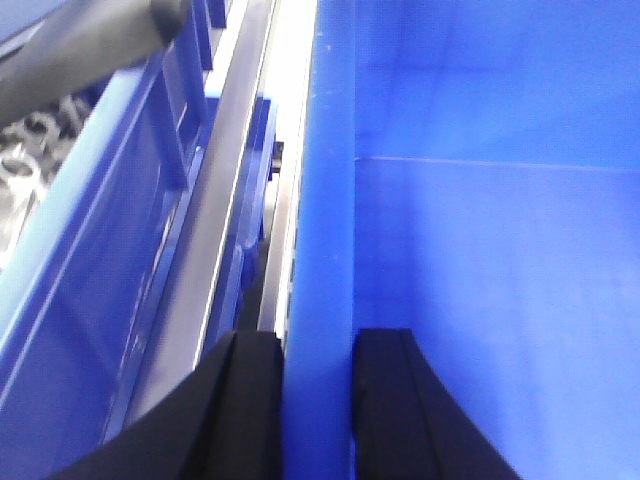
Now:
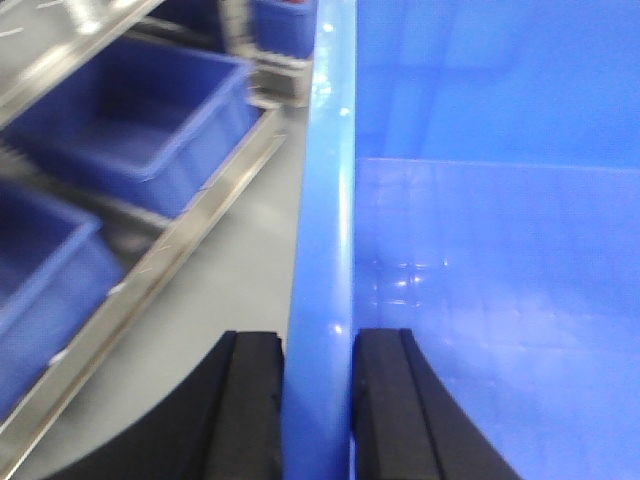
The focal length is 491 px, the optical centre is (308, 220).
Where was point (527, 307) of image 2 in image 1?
[522, 297]
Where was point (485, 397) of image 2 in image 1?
[480, 385]
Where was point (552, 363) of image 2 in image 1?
[546, 352]
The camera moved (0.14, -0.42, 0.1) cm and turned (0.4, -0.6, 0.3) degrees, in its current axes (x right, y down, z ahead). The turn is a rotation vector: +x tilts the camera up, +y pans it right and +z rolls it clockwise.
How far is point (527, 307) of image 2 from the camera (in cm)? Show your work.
In image 1: (522, 297)
Lens distortion: small
Without the rotation = (522, 297) rotated by (-0.4, 0.6, -0.3) degrees = (529, 300)
Parallax in y = 300 - 307 = -7 px, too small to triangulate
Estimated depth ≈ 27.8 cm
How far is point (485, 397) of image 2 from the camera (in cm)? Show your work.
In image 1: (480, 385)
Lens distortion: small
Without the rotation = (480, 385) rotated by (-0.4, 0.6, -0.3) degrees = (487, 389)
Parallax in y = 389 - 397 = -8 px, too small to triangulate
Estimated depth ≈ 26.6 cm
